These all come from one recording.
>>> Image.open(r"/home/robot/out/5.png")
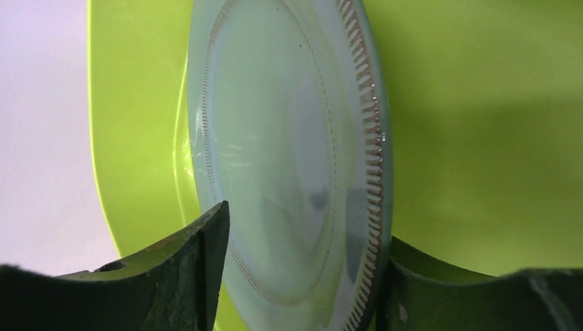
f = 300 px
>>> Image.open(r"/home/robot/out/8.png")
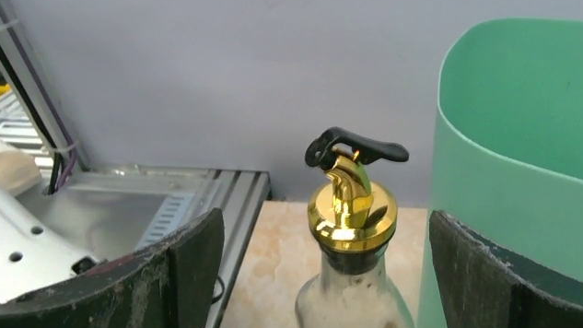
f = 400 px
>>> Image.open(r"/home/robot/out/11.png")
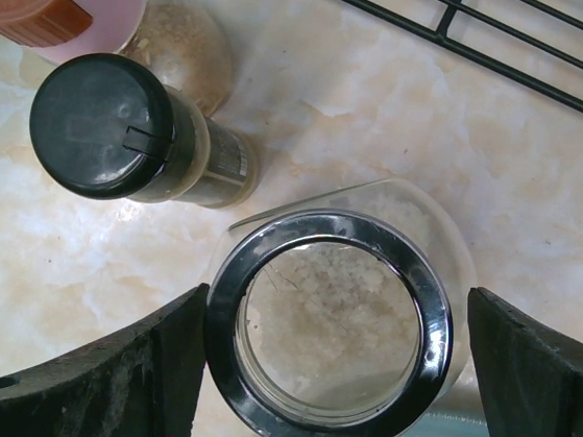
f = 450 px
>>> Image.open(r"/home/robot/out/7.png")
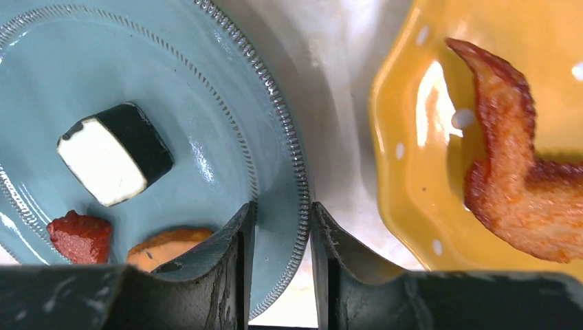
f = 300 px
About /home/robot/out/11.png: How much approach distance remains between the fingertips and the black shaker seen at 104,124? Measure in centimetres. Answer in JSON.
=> {"answer_cm": 2.1}
